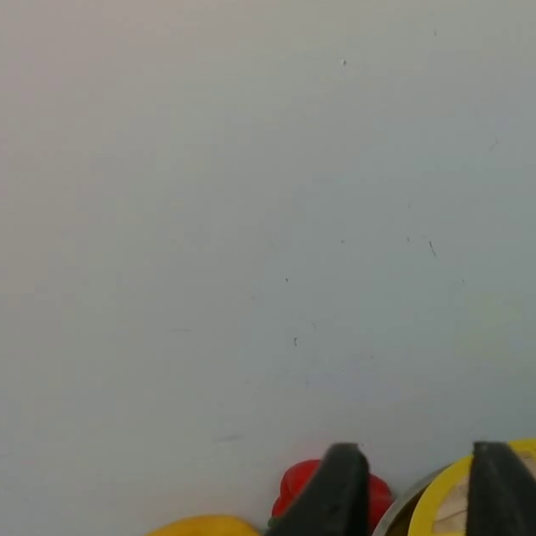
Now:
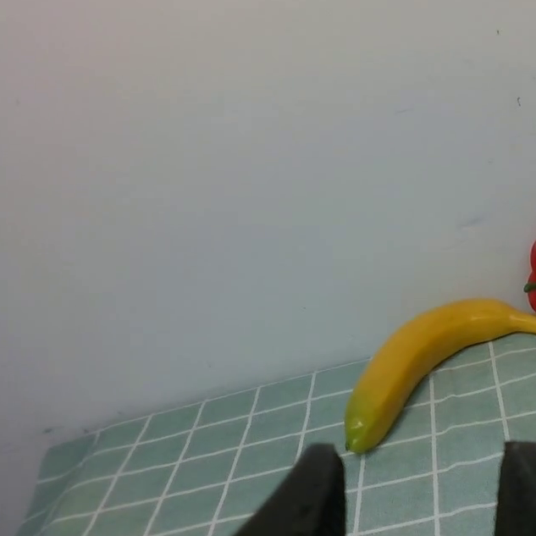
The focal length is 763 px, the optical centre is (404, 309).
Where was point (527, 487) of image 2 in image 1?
on the gripper
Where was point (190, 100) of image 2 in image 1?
out of view
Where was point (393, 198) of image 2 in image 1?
[149, 408]
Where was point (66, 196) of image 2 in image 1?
out of view
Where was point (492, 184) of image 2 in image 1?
[255, 408]
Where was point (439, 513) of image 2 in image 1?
out of view
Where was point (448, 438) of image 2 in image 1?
out of view
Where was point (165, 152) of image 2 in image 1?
out of view
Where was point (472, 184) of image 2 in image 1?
[234, 406]
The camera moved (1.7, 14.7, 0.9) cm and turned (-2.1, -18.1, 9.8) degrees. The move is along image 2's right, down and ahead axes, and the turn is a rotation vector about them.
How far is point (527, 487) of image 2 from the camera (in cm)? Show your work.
Same point in image 1: it moves with the camera, so can't triangulate
Estimated depth ≈ 9.8 cm
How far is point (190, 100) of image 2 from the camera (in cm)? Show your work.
Same point in image 1: out of view, so can't triangulate
Estimated depth ≈ 53.0 cm
